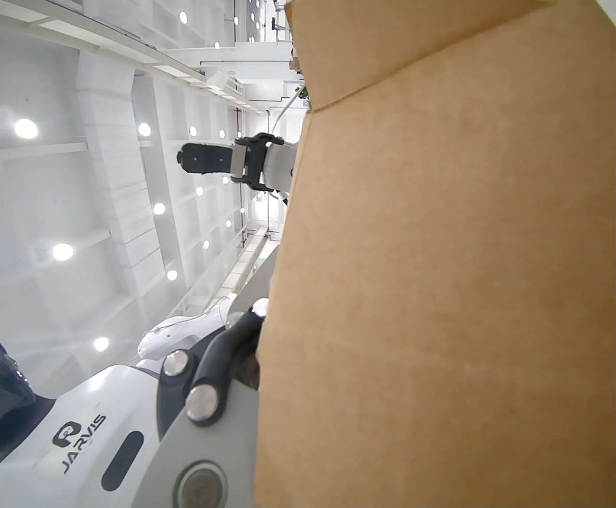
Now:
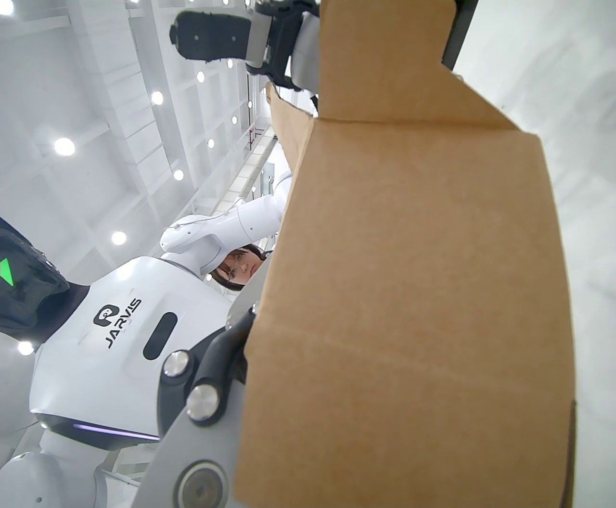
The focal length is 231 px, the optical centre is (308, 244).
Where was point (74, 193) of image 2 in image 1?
[63, 297]
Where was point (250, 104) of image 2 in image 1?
[242, 210]
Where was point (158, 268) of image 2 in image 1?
[131, 377]
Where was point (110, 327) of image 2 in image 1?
[69, 448]
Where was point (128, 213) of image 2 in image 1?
[115, 316]
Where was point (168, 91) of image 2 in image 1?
[169, 202]
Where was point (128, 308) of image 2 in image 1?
[90, 425]
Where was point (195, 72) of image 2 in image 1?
[195, 187]
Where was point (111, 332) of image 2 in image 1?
[69, 454]
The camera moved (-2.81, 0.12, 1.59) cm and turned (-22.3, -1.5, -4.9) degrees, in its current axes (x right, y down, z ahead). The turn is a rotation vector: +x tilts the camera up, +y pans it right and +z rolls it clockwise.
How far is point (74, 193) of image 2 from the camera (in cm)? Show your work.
Same point in image 1: (63, 297)
Lens distortion: too large to triangulate
Depth ≈ 306.7 cm
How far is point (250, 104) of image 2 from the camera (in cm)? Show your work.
Same point in image 1: (242, 210)
Lens distortion: small
Without the rotation = (242, 210) rotated by (22.3, 1.5, 4.9) degrees = (247, 101)
Parallax in x = 247 - 250 = -3 px, too small to triangulate
Depth ≈ 592.5 cm
